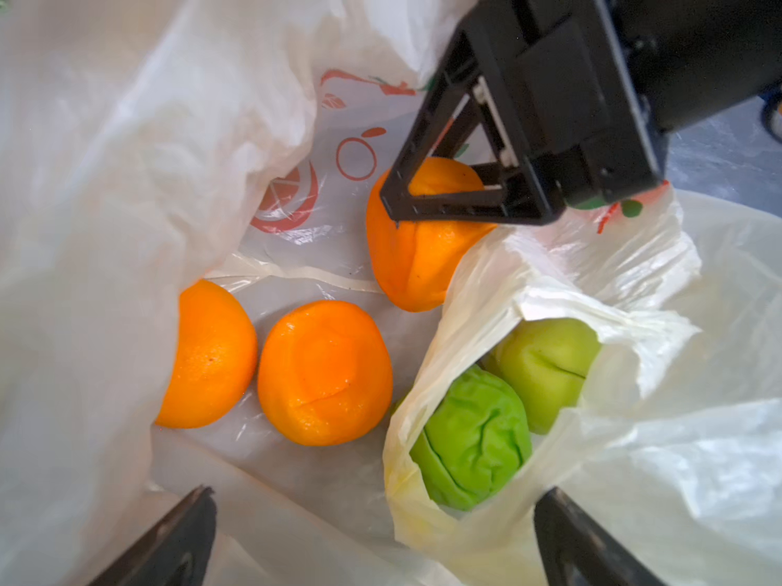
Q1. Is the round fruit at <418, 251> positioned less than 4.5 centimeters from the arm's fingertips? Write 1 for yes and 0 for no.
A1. 0

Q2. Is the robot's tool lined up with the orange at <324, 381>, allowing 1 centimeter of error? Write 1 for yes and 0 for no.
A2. 0

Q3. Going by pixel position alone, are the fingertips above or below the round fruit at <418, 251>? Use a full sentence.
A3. The fingertips appear below the round fruit at <418, 251> in the frame.

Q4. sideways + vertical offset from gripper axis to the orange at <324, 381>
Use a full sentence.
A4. Aligning the claw with the orange at <324, 381> in the end effector's frame takes 2.5 centimeters to the left and 2.3 centimeters down.

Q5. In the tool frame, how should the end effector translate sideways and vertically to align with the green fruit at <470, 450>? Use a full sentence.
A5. To center the green fruit at <470, 450> on the tool axis, the gripper moves 4.4 centimeters to the right and 3.7 centimeters down.

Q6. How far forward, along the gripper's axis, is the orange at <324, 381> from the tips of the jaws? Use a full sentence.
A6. For the fingertips to be even with the orange at <324, 381>, the arm must advance 8.1 centimeters.

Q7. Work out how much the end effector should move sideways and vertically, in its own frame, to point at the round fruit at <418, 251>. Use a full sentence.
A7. Aligning the claw with the round fruit at <418, 251> in gripper coordinates takes 2.1 centimeters to the right and 3.7 centimeters up.

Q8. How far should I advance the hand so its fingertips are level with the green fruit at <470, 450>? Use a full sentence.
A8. Along the tool axis, the green fruit at <470, 450> sits beyond the tool tip by 5.2 centimeters.

